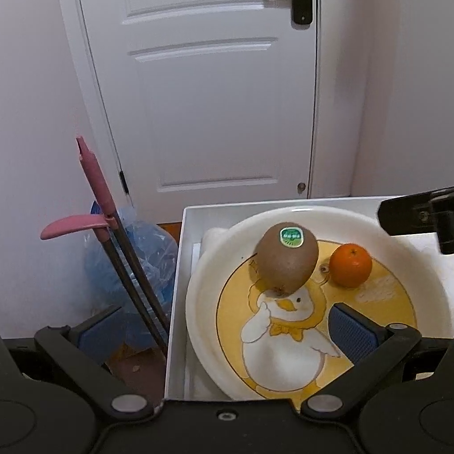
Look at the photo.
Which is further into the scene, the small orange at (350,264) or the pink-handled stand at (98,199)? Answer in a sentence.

Between the small orange at (350,264) and the pink-handled stand at (98,199), the more distant from the lens is the pink-handled stand.

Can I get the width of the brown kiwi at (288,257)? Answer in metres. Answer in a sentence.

Measured across, the brown kiwi at (288,257) comes to 0.050 metres.

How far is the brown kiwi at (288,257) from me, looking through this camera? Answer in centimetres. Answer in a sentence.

In this image, the depth of the brown kiwi at (288,257) is roughly 25.5 centimetres.

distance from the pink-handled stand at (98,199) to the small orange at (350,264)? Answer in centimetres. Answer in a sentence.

In the real scene, the pink-handled stand at (98,199) and the small orange at (350,264) are separated by 31.8 centimetres, point to point.

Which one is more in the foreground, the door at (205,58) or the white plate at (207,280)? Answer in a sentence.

Out of the door at (205,58) and the white plate at (207,280), closest to the camera is the white plate.

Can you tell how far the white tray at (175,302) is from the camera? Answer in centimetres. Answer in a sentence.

The camera is separated from the white tray at (175,302) by 22.9 centimetres.

